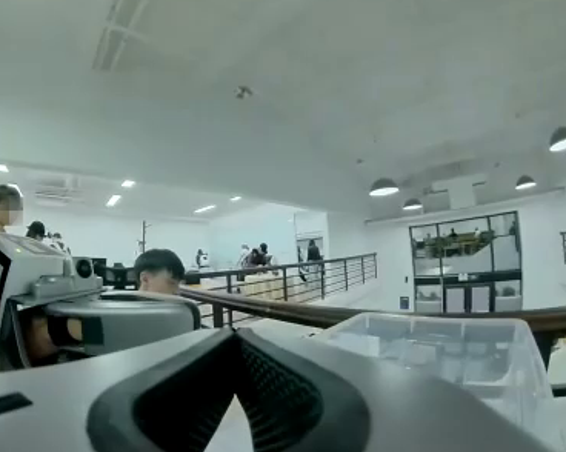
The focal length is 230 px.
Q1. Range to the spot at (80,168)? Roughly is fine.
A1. 176 centimetres from the camera.

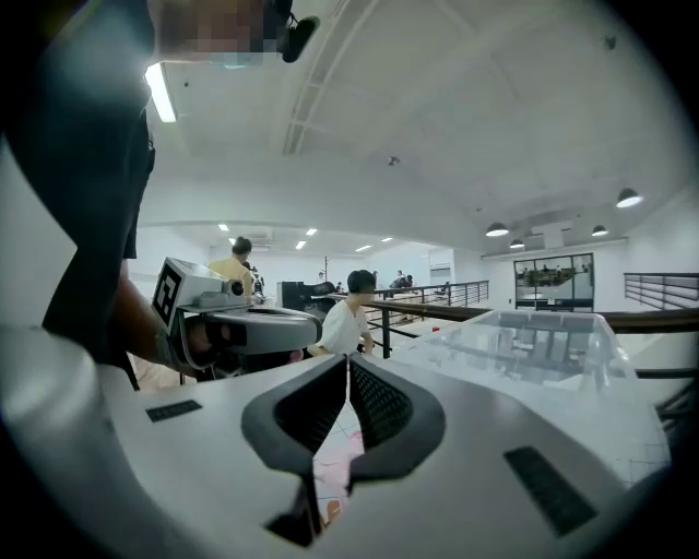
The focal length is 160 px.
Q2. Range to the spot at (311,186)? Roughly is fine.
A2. 257 centimetres from the camera.

